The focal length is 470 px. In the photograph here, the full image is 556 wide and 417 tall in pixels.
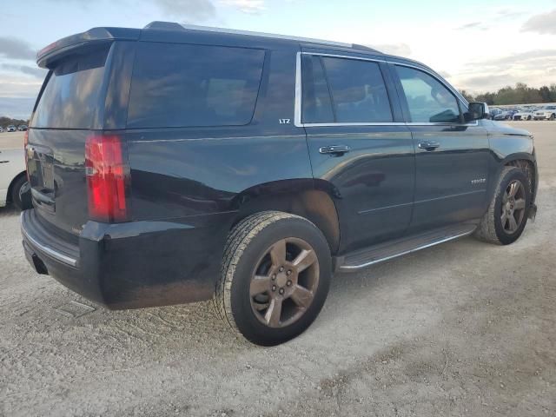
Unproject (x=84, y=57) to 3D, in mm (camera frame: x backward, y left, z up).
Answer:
(-2791, 1155, 900)

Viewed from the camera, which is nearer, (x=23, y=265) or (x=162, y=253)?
(x=162, y=253)

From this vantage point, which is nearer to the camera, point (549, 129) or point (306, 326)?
point (306, 326)

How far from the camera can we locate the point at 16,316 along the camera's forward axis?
349 centimetres

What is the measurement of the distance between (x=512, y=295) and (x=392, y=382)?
1.71m

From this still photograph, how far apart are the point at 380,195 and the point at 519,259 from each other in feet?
6.65

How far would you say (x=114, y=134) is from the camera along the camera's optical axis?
2422mm

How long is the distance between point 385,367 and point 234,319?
932mm

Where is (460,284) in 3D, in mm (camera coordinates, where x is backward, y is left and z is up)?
(-4020, -1566, -654)

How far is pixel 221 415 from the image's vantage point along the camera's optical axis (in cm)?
236

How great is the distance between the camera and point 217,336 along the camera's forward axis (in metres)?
3.18

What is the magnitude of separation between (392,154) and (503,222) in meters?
2.12

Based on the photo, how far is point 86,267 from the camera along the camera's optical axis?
2.48m

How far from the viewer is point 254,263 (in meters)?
2.81

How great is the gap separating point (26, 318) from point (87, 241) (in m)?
1.47

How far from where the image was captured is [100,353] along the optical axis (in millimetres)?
2967

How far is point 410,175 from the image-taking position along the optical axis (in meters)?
3.80

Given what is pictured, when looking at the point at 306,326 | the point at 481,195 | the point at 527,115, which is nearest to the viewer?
the point at 306,326

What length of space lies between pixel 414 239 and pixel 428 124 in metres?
1.01

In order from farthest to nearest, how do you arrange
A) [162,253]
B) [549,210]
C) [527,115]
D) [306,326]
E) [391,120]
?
1. [527,115]
2. [549,210]
3. [391,120]
4. [306,326]
5. [162,253]

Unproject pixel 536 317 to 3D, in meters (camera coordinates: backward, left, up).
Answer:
(-3.37, -1.86, -0.79)

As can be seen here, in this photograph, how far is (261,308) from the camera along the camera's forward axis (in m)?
3.00

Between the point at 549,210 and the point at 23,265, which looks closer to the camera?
the point at 23,265
